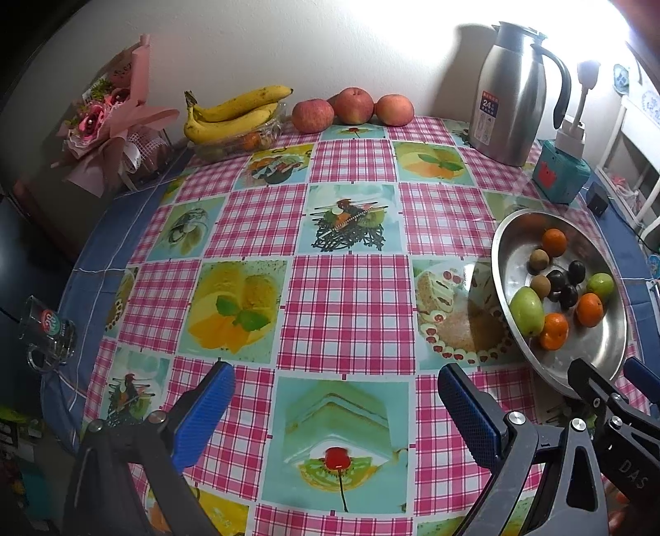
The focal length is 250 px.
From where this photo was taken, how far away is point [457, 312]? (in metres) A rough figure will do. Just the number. 0.23
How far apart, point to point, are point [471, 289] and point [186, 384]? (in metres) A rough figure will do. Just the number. 0.31
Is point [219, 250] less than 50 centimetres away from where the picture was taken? Yes
